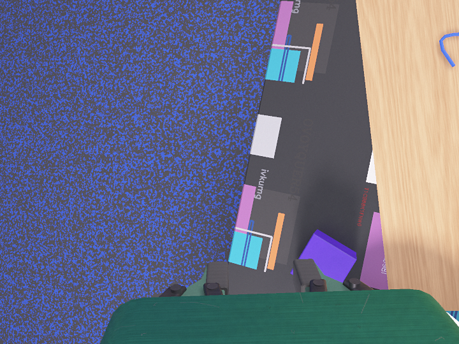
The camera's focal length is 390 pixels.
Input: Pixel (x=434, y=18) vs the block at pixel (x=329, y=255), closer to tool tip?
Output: block at pixel (x=329, y=255)
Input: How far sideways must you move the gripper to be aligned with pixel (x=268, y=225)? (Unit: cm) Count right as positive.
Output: 4.0
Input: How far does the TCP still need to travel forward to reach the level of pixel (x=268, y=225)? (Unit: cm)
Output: 30.1
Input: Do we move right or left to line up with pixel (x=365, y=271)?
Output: right
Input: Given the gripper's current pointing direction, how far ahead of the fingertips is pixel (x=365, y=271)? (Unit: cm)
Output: 24.6
